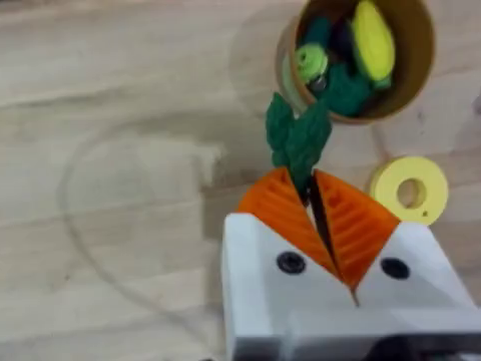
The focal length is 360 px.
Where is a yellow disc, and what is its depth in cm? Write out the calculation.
Location: (409, 168)
Edges: (385, 165), (443, 211)
Size in pixels = √((443 − 385)² + (211 − 165)²) = 74 px
Real size ≈ 9.2 cm
Depth = focal length × real size / size in pixels = 360 × 9.2 / 74 = 44.8 cm
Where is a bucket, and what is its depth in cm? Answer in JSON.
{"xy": [418, 25], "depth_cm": 36.0}
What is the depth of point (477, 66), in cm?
45.9
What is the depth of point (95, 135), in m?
0.446
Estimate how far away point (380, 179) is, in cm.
43.3
